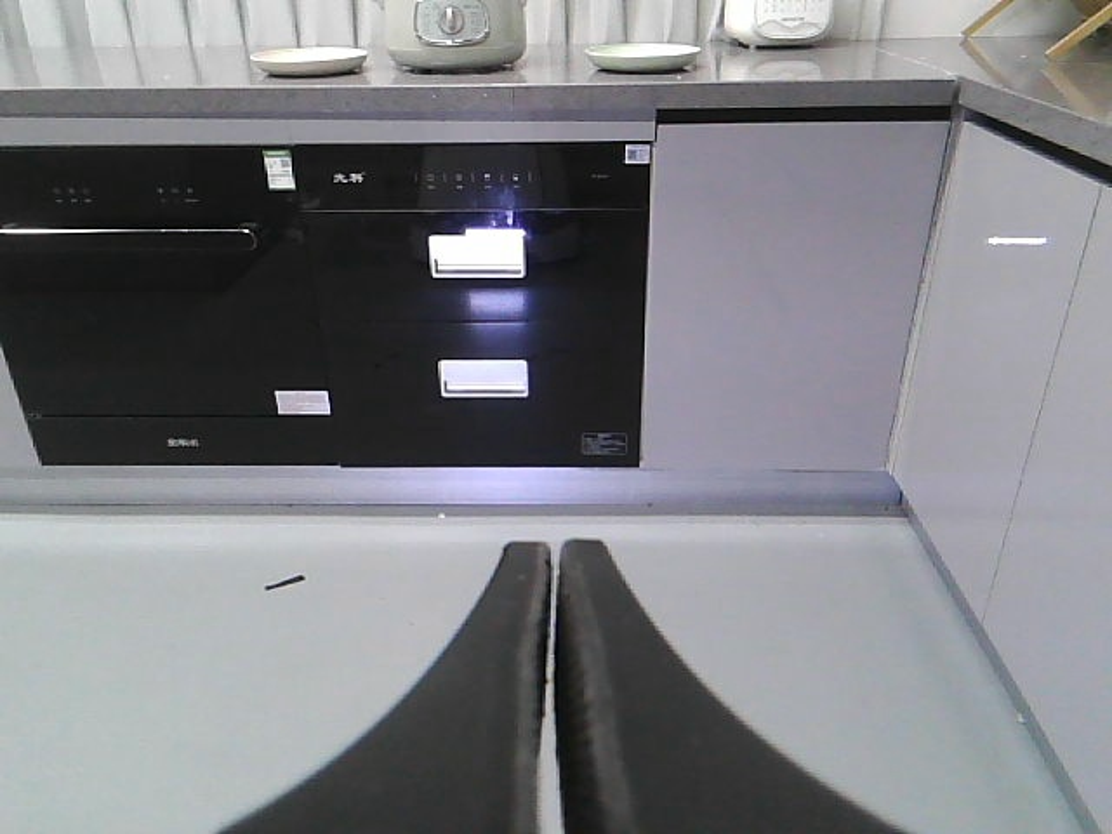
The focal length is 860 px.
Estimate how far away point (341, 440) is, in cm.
166.3
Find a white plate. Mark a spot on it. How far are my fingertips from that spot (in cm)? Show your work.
Where the fingertips would meet: pixel (556, 605), depth ≈ 12.0 cm
White plate: pixel (612, 56), depth ≈ 142.5 cm
Forward = object depth - fingertip depth = 142.5 - 12.0 = 130.5 cm
Right of the fingertips ≈ 9.4 cm
Down from the fingertips ≈ -58.2 cm
Distance = sqrt(forward^2 + right^2 + down^2) = sqrt(130.5^2 + 9.4^2 + (-58.2)^2) = 143.2 cm
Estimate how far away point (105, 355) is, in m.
1.575
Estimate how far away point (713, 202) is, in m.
1.421
